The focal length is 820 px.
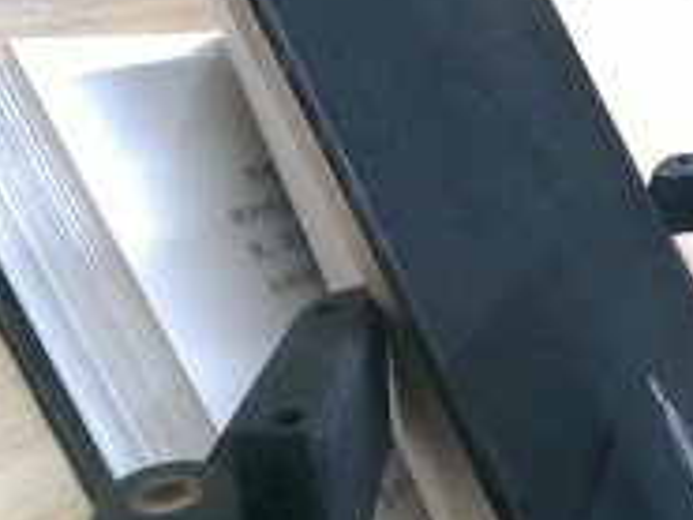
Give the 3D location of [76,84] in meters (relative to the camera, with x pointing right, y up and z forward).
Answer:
(-0.040, 0.026, 0.133)

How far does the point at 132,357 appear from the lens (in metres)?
0.127

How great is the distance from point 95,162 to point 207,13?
70 millimetres

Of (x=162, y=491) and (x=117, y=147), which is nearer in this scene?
(x=162, y=491)

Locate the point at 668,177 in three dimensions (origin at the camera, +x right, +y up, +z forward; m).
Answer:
(0.086, 0.022, 0.208)

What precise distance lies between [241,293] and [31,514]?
42 millimetres

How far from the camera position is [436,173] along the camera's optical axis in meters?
0.114

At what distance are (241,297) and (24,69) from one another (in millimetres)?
47

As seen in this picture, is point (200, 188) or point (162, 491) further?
point (200, 188)

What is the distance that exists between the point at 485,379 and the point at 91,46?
0.281 feet

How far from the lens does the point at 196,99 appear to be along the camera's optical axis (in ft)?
0.453

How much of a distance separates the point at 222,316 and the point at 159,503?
0.057 meters

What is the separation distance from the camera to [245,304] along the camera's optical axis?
0.119 meters

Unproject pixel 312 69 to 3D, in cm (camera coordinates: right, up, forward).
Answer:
(-0.4, 2.3, 10.0)

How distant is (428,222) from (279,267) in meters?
0.034

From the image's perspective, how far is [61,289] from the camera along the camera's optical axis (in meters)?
0.132

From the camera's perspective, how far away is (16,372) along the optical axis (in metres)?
0.128

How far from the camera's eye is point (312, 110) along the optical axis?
0.097 meters

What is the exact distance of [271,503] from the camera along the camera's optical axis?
2.78 inches

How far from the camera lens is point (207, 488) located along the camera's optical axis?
0.221ft

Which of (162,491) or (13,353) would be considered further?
(13,353)
